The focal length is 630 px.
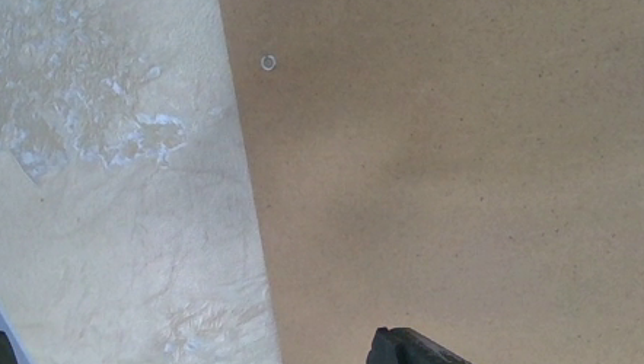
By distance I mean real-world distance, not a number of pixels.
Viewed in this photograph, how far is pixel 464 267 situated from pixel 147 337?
0.414 feet

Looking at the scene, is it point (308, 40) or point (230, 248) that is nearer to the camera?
point (308, 40)

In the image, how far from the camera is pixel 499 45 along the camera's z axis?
0.184 metres

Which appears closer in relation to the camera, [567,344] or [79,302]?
[567,344]

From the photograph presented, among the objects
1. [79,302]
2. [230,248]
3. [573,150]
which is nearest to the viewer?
[573,150]

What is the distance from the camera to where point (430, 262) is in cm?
20.9

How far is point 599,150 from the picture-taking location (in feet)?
0.616

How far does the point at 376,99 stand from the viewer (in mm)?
195

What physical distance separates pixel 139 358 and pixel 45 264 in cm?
5.5

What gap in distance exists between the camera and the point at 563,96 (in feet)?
0.607

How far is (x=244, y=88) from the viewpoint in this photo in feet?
0.663

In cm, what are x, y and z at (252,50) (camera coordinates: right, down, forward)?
(-2.2, -4.1, 19.7)

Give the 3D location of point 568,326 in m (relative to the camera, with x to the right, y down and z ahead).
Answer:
(0.076, 0.046, 0.206)

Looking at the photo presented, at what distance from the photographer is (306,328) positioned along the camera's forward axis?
22.7 centimetres

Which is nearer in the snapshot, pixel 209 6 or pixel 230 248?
pixel 209 6

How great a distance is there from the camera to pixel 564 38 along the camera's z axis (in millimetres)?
180

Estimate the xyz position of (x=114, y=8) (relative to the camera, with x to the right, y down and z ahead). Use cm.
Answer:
(-6.8, -5.7, 20.2)

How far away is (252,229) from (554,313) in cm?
10.0

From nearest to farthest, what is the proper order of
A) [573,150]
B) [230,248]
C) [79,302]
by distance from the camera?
[573,150] < [230,248] < [79,302]

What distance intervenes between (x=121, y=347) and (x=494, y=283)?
14.8 cm

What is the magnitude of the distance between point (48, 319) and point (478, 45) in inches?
7.82

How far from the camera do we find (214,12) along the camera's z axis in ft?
0.643
